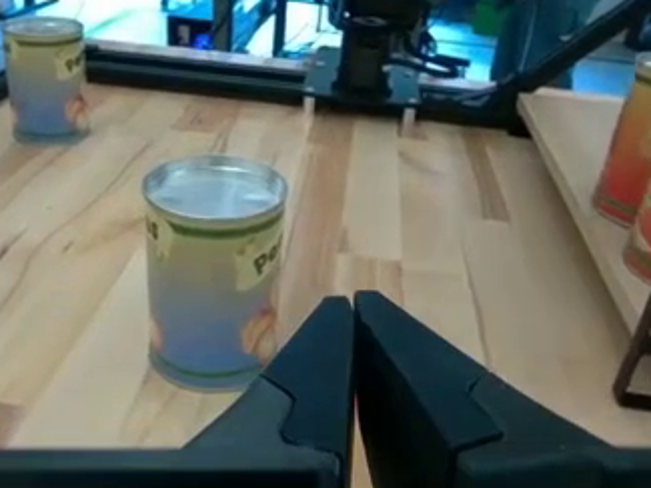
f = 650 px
open gripper how much for the blue-labelled can near [45, 43]? [meters] Answer in a sentence.

A grasp on the blue-labelled can near [45, 43] requires a jaw opening of about 0.062m.

camera to the blue-labelled can near [45, 43] distance pls
[meters] Answer in a sentence.

The range from the camera to the blue-labelled can near [45, 43] is 0.529m.

The blue-labelled can near [45, 43]: how long? [meters] Answer in a sentence.

Measured end to end, the blue-labelled can near [45, 43] is approximately 0.104m.

